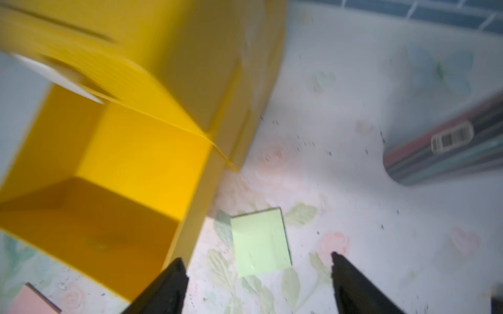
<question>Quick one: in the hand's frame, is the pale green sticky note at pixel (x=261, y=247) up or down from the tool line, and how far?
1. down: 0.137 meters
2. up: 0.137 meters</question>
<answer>1. down: 0.137 meters</answer>
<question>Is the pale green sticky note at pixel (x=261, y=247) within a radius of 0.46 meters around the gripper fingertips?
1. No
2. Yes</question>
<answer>2. Yes</answer>
